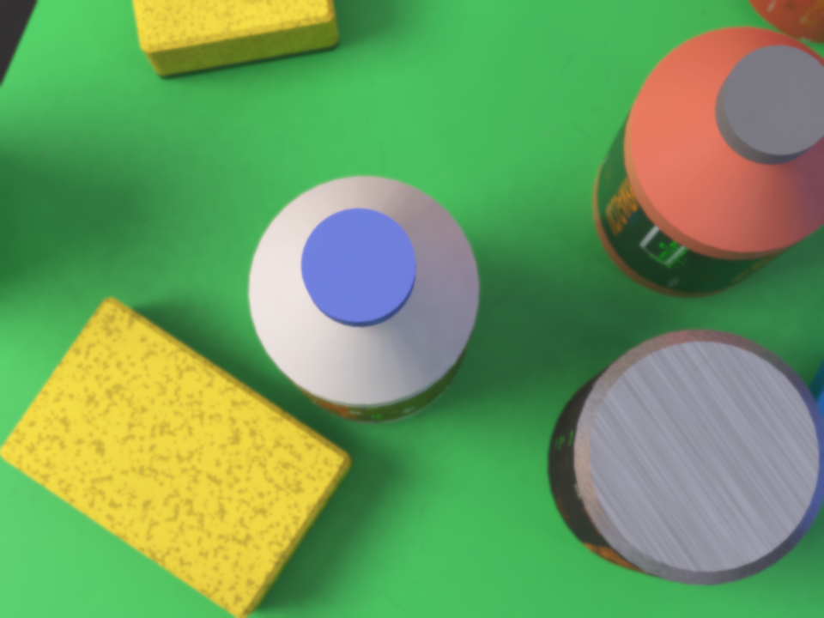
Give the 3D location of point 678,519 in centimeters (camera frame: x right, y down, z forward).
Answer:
(7.6, 6.0, 48.4)

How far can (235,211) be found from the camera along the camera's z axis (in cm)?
60.6

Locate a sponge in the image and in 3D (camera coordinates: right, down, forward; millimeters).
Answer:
(177, 458), at (-78, 50, 562)

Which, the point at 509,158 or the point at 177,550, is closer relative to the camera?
the point at 177,550

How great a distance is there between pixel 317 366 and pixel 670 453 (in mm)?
105

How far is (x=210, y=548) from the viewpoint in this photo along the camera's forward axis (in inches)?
21.98

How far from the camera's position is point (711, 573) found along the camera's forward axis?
1.583 ft

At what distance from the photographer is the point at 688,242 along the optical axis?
1.650ft

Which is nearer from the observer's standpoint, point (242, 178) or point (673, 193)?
point (673, 193)

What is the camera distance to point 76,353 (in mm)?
566

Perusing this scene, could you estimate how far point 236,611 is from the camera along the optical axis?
556 mm

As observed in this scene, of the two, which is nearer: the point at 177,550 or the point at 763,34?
the point at 763,34

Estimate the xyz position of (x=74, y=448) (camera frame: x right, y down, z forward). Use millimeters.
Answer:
(-112, 46, 562)

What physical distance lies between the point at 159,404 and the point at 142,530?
0.042 m

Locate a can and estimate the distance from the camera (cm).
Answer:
(690,459), 48.6 cm

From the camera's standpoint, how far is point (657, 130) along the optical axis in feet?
1.605

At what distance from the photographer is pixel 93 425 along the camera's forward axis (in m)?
0.563

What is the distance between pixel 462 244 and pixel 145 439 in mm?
142

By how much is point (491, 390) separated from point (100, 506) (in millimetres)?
141
